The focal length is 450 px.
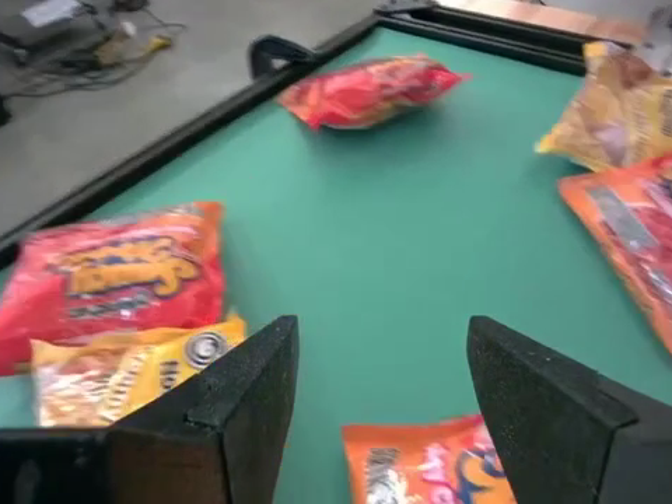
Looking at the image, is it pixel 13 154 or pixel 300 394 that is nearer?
pixel 300 394

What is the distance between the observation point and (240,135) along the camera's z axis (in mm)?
440

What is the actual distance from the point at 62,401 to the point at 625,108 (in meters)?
0.428

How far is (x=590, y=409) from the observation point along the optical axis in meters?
0.062

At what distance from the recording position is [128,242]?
291mm

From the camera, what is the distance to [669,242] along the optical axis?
26.8 cm

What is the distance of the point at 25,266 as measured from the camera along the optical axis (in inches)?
11.45

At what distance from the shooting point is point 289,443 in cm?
23.8

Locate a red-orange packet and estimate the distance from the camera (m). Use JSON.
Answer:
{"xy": [430, 462], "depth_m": 0.191}

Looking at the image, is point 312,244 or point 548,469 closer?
point 548,469

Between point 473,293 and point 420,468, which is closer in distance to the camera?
point 420,468

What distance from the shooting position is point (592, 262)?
30.1 cm

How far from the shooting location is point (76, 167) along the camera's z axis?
207.2 cm

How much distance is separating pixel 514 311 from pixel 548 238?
72 mm

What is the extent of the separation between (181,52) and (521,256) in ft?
9.928

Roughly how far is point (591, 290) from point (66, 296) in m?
0.323

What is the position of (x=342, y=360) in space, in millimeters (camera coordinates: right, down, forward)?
(4, 64, 268)

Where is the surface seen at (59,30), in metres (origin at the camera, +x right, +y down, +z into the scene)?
(-1.888, -1.516, 3.110)
